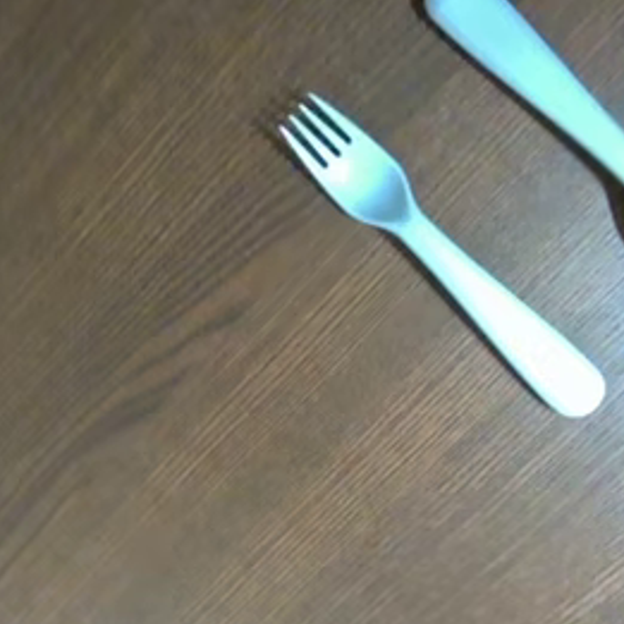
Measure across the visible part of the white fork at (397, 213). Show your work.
Physical size: about 16.2 cm
Edges: (291, 107), (594, 410)
Apparent size = sqrt((594 - 291)^2 + (410 - 107)^2) = 429 px
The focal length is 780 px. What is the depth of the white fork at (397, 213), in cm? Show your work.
Depth = focal length * physical size / apparent size = 780 * 16.2 / 429 = 29.5 cm
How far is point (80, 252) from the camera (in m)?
0.307
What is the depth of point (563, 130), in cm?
28.4
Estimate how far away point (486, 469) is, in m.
0.309
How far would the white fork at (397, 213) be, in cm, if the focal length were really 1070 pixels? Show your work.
Depth = focal length * physical size / apparent size = 1070 * 16.2 / 429 = 40.4 cm
